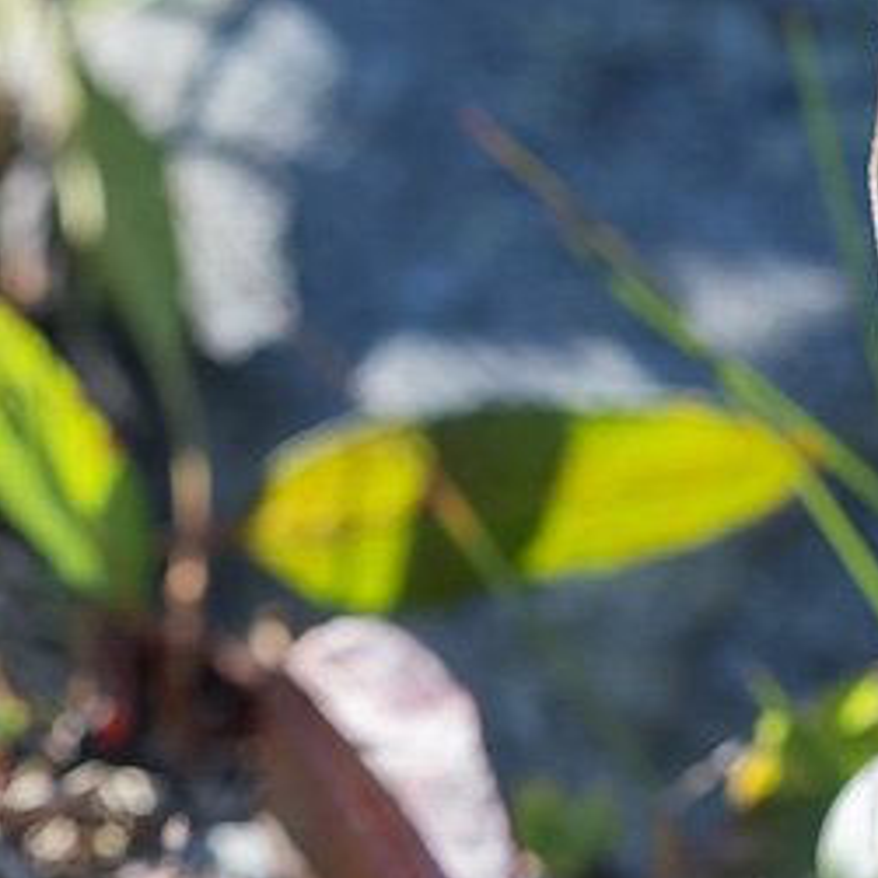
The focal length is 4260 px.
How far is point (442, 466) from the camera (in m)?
0.374
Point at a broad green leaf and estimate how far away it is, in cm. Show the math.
Location: (508, 501)
Edge pixels: (243, 529), (795, 466)
Apparent span = sqrt((795 - 243)^2 + (529 - 466)^2) = 556 px
Real span: about 4.9 cm
Distance from the camera = focal length * real span / apparent span = 4260 * 4.9 / 556 = 37.5 cm
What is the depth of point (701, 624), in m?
0.402
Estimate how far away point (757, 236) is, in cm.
42.2
